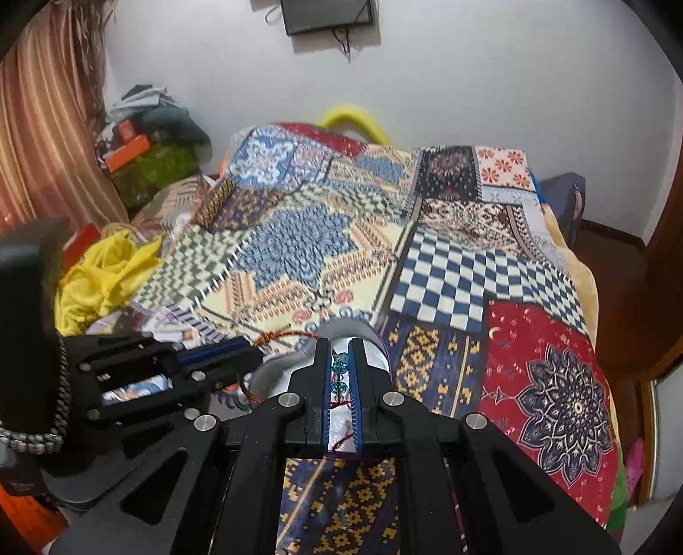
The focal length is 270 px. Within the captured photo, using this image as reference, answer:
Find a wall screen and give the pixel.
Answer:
[327, 11]

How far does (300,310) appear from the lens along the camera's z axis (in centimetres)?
23.1

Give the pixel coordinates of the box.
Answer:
(368,341)

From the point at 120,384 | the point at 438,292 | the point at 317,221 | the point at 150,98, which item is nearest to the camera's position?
the point at 120,384

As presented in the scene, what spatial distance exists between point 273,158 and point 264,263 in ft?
1.121

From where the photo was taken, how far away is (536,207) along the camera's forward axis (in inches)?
16.18

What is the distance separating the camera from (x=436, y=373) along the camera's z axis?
0.179m

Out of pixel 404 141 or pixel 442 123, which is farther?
pixel 404 141

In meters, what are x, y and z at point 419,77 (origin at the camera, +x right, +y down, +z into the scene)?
(0.350, -0.880, 0.899)

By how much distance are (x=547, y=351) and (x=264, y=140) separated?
614 mm

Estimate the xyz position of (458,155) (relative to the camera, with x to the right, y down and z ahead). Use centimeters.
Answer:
(27.1, -28.1, 52.9)

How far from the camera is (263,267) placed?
0.269m

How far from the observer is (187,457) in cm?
4.9

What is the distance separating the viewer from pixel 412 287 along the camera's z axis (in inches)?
9.07

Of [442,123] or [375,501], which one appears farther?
[442,123]

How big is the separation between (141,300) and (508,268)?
487 mm

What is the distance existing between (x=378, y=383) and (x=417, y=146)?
1312mm

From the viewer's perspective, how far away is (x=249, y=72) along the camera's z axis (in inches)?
40.15

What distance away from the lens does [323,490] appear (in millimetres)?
131
